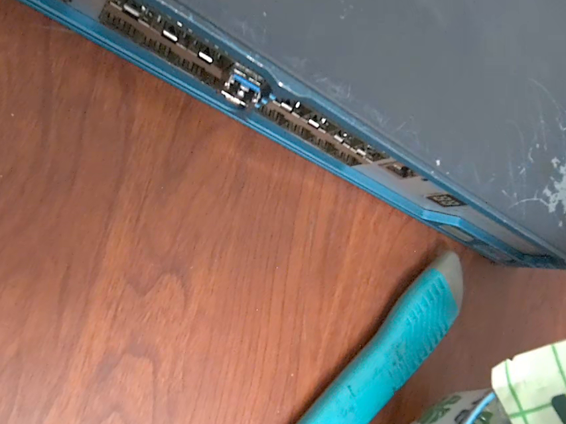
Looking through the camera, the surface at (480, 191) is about 21.8 cm away.
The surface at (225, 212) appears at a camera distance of 19.3 cm.
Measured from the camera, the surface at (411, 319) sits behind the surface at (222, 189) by 4.2 cm.
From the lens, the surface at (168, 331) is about 17.6 cm away.
